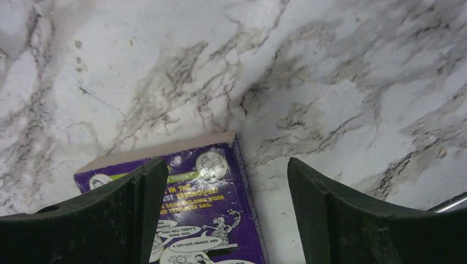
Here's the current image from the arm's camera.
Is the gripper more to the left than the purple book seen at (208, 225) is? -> No
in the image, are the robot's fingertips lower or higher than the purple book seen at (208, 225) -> Higher
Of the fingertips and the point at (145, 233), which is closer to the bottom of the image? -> The point at (145, 233)
